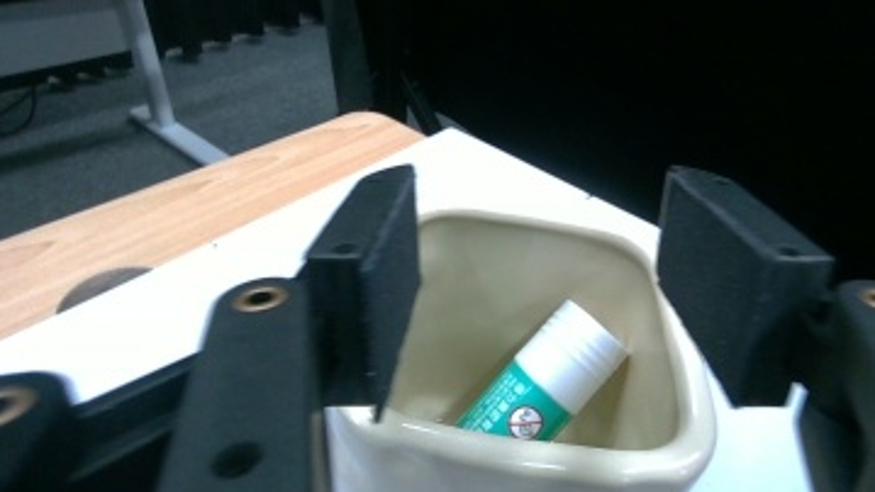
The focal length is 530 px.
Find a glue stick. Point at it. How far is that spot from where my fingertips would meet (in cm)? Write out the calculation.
Where the fingertips would meet: pixel (550, 261), depth ≈ 11.2 cm
Glue stick: pixel (569, 359), depth ≈ 15.7 cm
Ahead = object depth - fingertip depth = 15.7 - 11.2 = 4.5 cm
Right of the fingertips ≈ 1.0 cm
Down from the fingertips ≈ 3.2 cm
Total distance = √(ahead² + right² + down²) = √(4.5² + 1.0² + 3.2²) = 5.6 cm
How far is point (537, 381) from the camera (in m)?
0.156
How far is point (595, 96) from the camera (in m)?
0.905
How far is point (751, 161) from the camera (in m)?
0.721
